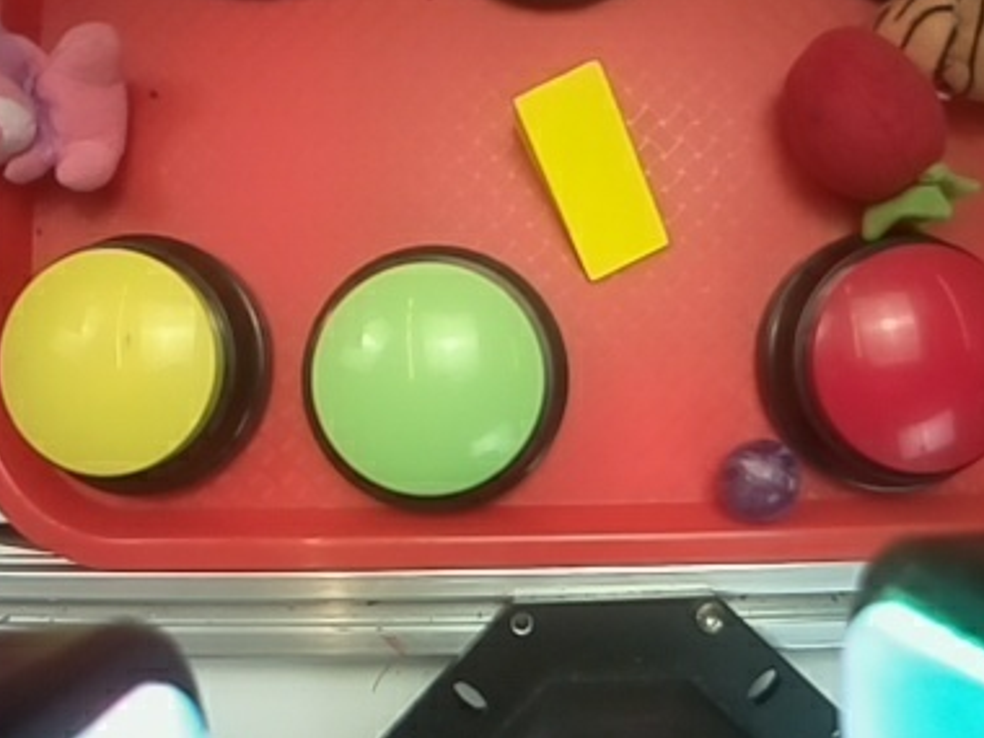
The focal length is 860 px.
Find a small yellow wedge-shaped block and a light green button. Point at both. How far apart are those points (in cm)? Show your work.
Small yellow wedge-shaped block: pixel (591, 169), depth ≈ 27.5 cm
Light green button: pixel (428, 376), depth ≈ 25.3 cm
Offset across the image ≈ 8.3 cm
Depth offset = 27.5 − 25.3 = 2.2 cm
Total distance = √(offset across the image² + depth offset²) = √(8.3² + 2.2²) = 8.6 cm
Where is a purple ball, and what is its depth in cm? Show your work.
Position in the image: (760, 485)
Edge pixels: (718, 482), (801, 482)
Span in the image = 801 − 718 = 83 px
Actual span ≈ 2.6 cm
Depth = focal length × actual span ÷ span in the image = 860 × 2.6 ÷ 83 = 26.9 cm
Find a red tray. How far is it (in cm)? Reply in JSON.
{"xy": [40, 511], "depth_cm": 27.7}
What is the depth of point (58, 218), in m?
0.29
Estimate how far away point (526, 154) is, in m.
0.29
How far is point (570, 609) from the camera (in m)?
0.27
